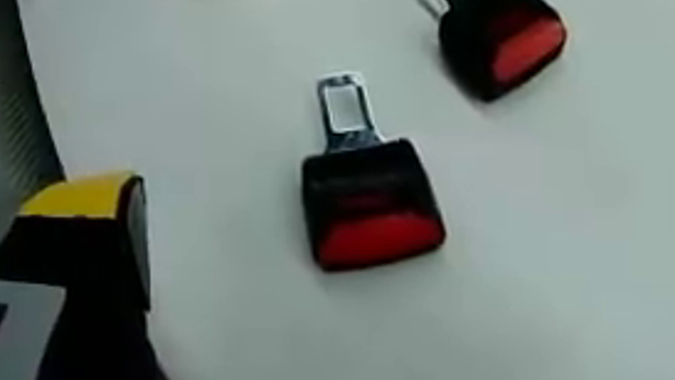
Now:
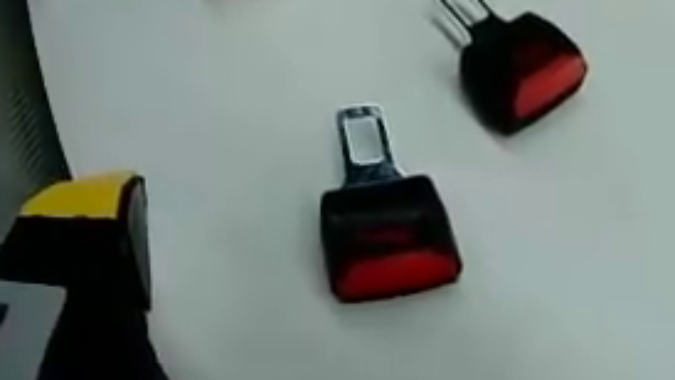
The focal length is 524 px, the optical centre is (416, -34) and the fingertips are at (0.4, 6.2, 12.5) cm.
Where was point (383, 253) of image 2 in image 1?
[364, 216]
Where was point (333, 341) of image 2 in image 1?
[319, 315]
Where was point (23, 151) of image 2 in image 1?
[18, 151]
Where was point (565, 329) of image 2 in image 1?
[553, 296]
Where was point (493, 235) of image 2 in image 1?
[476, 199]
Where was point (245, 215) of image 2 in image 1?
[229, 193]
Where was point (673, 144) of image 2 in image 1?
[656, 110]
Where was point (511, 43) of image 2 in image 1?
[489, 10]
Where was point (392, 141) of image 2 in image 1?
[372, 109]
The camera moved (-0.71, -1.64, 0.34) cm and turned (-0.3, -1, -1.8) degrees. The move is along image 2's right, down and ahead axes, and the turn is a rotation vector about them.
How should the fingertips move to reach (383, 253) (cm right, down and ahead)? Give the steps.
Same point in image 1: (364, 216)
Lens distortion: too large to triangulate
Estimated depth ≈ 18.2 cm
Right of the camera ≈ -1.3 cm
Down from the camera ≈ 11.2 cm
From the fingertips = (right, down, depth) − fingertips = (-1.3, 11.2, 18.2) − (0.4, 6.2, 12.5) = (-1.7, 5.0, 5.7) cm
Between the fingers? no
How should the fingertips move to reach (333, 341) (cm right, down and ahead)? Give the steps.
Same point in image 1: (319, 315)
Lens distortion: too large to triangulate
Estimated depth ≈ 17.0 cm
Right of the camera ≈ -3.3 cm
Down from the camera ≈ 15.2 cm
From the fingertips = (right, down, depth) − fingertips = (-3.3, 15.2, 17.0) − (0.4, 6.2, 12.5) = (-3.7, 9.0, 4.5) cm
Between the fingers? no
